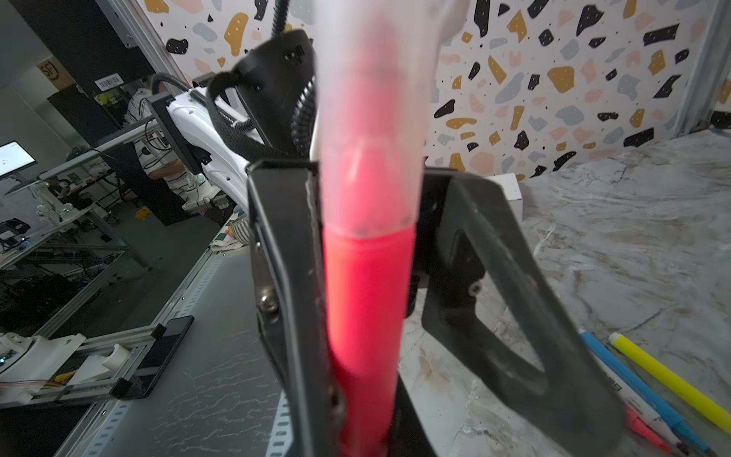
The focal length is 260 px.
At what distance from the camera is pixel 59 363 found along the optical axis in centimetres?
61.5

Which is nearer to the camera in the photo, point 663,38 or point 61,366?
point 663,38

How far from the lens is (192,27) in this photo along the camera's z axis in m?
0.513

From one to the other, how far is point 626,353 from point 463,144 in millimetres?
458

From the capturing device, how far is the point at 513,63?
1.702ft

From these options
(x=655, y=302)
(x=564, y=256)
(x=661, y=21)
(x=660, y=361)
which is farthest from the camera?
(x=661, y=21)

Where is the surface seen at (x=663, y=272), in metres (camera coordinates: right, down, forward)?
(0.405, 0.056, 0.342)

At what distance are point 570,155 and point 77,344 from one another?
129.5 cm

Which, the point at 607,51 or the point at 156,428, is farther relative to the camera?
the point at 607,51

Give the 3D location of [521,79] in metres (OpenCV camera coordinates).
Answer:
(0.335, -0.287, 0.533)

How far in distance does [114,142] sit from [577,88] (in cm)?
106.9

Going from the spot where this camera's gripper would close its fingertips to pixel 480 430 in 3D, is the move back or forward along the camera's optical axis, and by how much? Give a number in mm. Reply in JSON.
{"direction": "forward", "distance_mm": 192}

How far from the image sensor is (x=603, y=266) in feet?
1.230

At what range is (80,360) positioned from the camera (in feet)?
2.116

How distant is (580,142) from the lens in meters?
0.591

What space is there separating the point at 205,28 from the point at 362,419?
68.9 cm

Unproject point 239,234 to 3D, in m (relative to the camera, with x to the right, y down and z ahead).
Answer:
(-0.364, 0.021, 0.773)

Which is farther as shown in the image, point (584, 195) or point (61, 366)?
point (61, 366)

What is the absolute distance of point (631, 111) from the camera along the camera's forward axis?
54.8 centimetres

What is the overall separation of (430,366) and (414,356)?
2.5 cm

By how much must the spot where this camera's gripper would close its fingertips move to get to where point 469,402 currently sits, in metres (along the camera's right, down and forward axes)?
(0.131, 0.147, 0.214)

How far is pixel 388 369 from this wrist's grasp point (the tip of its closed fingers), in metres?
0.045

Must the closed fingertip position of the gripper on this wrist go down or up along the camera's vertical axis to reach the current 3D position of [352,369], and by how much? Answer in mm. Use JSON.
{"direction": "up", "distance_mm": 23}

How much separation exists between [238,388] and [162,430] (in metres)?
0.135

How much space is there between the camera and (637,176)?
1.557 ft

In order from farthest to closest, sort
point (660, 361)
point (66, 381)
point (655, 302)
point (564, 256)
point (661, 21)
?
point (66, 381) > point (661, 21) > point (564, 256) > point (655, 302) > point (660, 361)

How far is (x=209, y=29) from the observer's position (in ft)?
1.689
